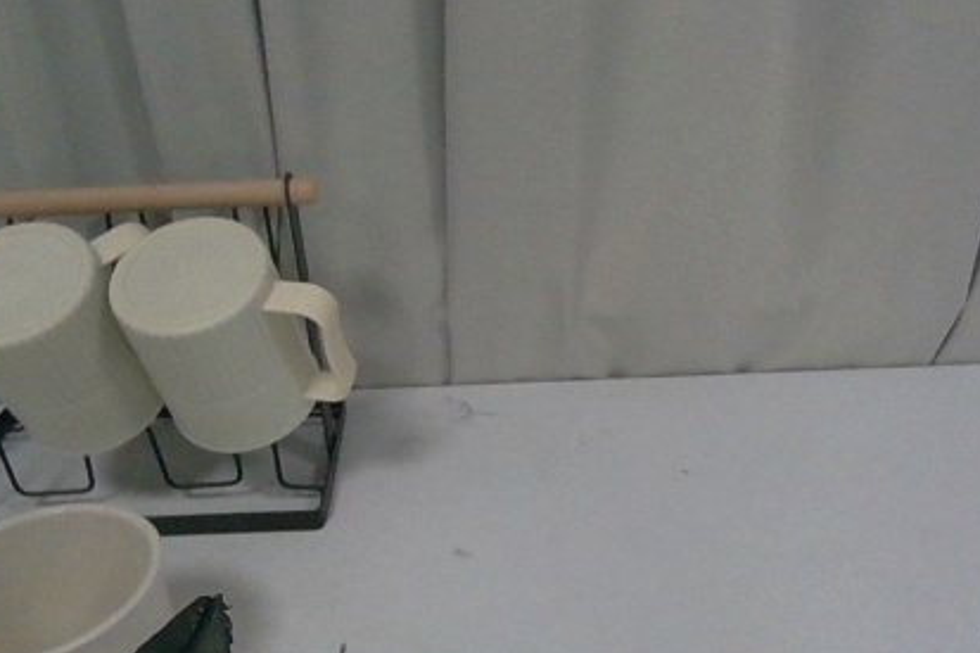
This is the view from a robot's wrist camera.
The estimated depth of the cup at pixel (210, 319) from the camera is 42.1 cm.
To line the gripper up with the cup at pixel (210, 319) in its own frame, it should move 13.8 cm left and 11.4 cm down.
